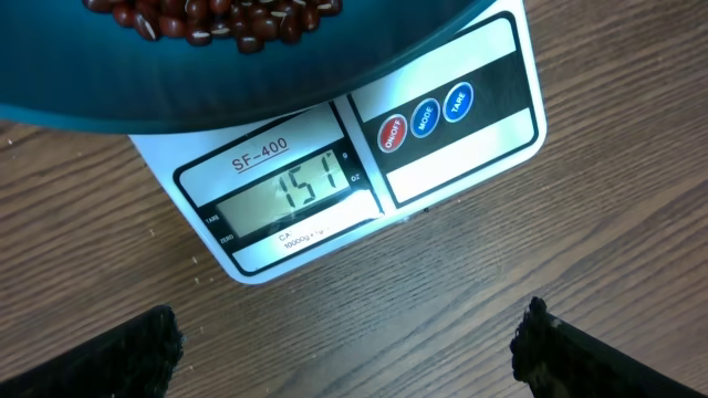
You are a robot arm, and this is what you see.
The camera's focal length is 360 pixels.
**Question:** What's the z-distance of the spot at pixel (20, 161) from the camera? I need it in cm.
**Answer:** 14.9 centimetres.

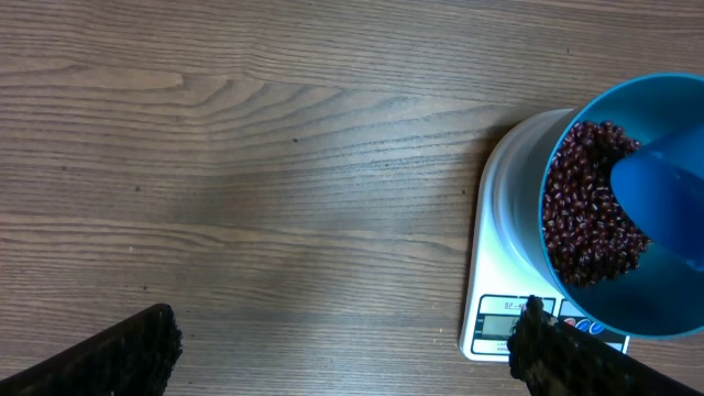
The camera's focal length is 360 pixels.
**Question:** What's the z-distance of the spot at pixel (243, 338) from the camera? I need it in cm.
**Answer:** 30.4 centimetres.

